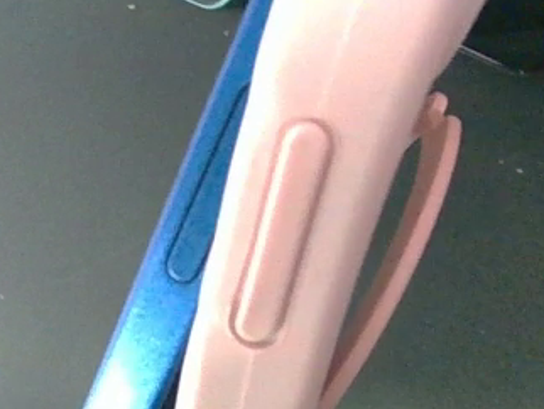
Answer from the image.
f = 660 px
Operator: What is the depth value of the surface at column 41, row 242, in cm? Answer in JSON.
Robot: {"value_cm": 29.7}
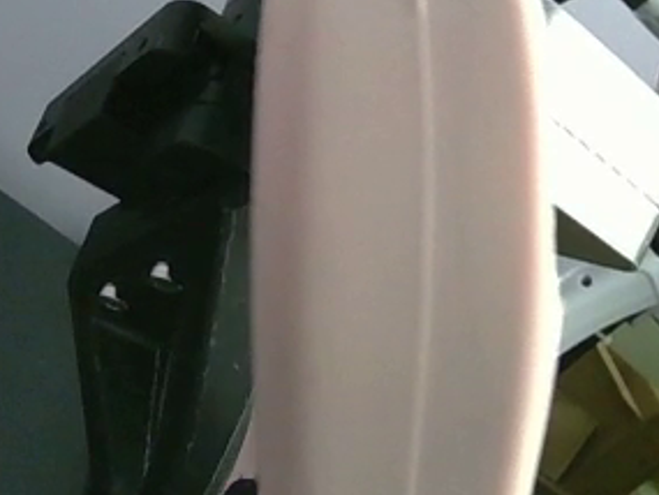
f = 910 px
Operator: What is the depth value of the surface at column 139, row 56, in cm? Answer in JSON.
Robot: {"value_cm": 16.4}
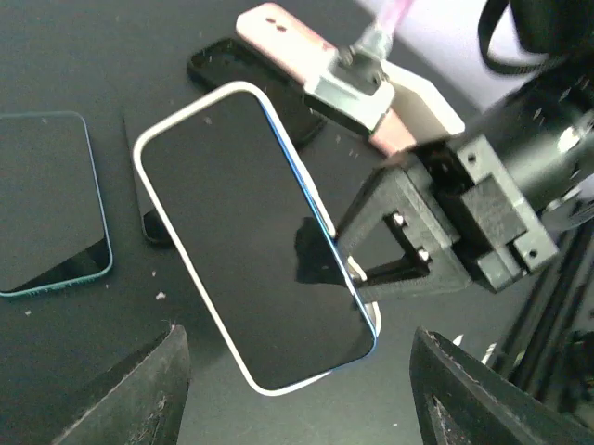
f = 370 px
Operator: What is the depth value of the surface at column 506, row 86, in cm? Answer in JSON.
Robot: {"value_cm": 55.1}
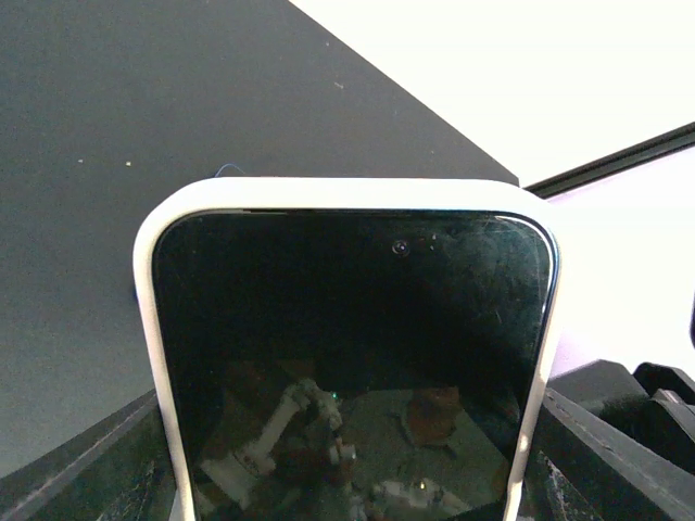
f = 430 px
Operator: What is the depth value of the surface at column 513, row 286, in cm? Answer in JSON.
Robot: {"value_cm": 7.5}
